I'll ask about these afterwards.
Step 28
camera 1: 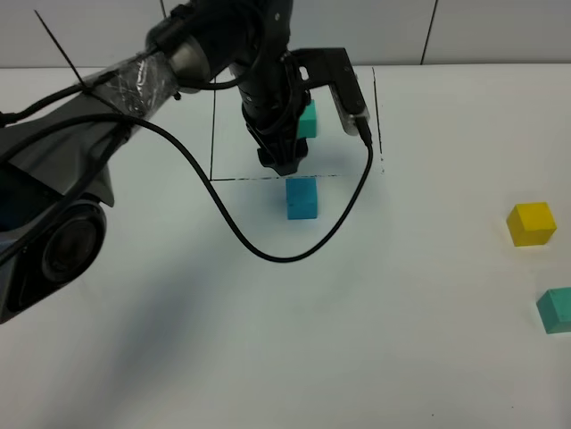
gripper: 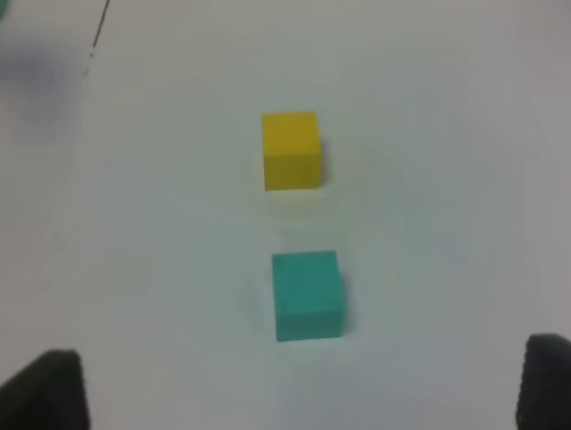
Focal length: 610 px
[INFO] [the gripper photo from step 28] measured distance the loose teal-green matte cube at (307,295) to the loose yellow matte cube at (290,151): 4 in.
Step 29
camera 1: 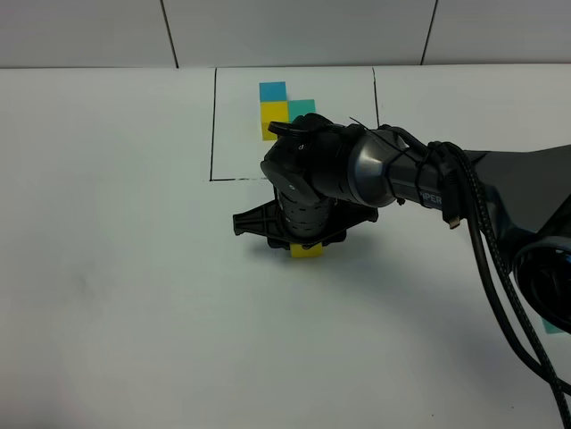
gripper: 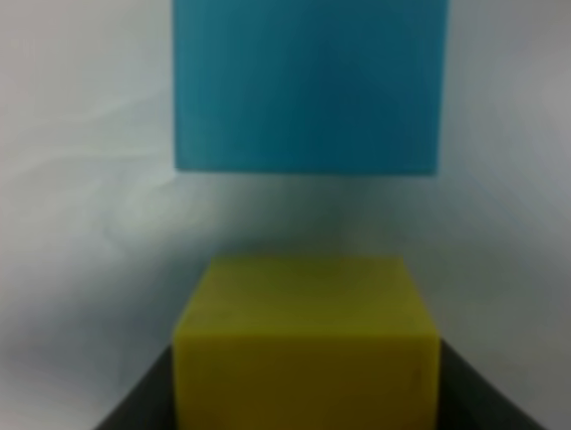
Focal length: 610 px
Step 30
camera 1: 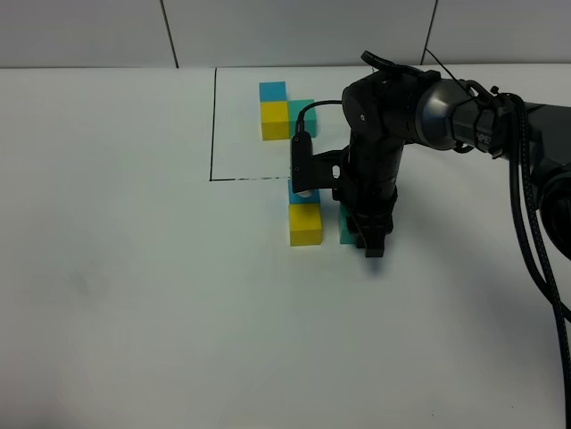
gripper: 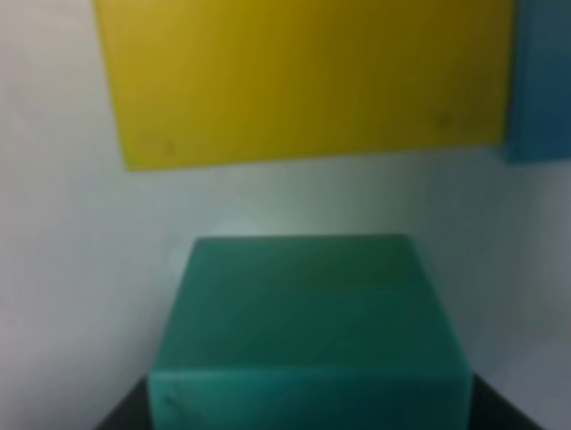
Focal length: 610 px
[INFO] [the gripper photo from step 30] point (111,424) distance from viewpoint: 4 in.
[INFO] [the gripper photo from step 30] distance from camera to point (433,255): 4 in.
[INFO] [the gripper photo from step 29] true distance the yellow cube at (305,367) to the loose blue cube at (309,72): 2 in.
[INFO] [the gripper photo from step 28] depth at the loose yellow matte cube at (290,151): 16 in.
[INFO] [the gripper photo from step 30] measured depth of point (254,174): 4 in.
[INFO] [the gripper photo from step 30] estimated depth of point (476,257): 4 in.
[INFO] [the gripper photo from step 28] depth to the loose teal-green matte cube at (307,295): 14 in.
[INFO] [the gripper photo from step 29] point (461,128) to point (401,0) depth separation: 1 in.
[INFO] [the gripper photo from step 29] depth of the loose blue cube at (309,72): 4 in.
